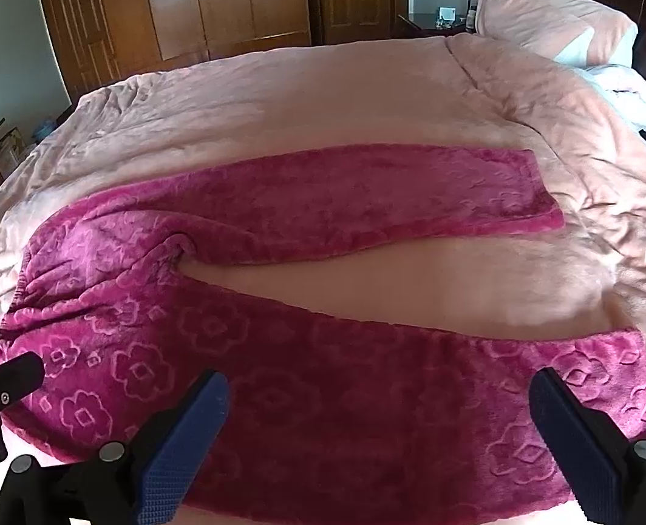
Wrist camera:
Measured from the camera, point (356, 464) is 299 mm away.
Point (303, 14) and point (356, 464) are 2665 mm apart.
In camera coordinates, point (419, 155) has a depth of 554 mm.
